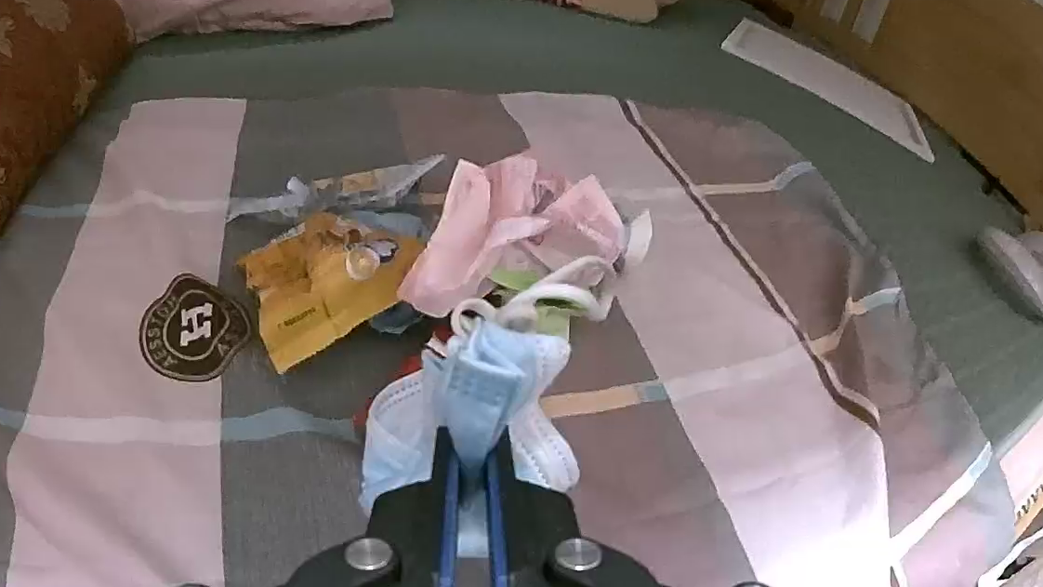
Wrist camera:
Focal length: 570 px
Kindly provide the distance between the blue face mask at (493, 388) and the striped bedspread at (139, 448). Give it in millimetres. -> 241 mm
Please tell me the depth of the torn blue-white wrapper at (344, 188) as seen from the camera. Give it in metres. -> 0.419 m
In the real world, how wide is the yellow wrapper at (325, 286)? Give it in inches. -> 3.5 in
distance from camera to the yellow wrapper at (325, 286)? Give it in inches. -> 11.4 in
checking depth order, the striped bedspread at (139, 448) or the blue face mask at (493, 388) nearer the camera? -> The blue face mask
